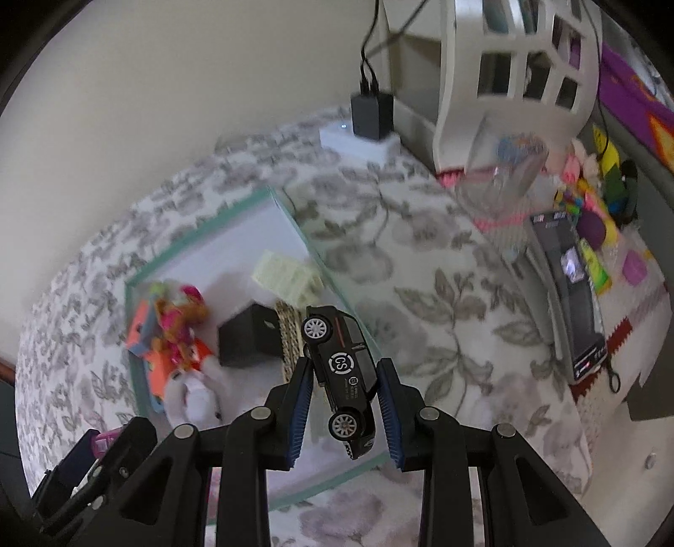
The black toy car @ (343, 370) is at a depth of 4 in.
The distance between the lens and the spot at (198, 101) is 12 in.
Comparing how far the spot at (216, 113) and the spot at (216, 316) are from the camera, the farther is the spot at (216, 113).
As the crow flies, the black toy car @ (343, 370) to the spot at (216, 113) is 20 in.
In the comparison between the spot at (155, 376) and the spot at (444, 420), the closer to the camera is the spot at (444, 420).
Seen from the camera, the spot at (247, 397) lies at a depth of 8 in.
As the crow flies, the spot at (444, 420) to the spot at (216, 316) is 9 in.
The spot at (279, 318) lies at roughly 8 in from the camera.
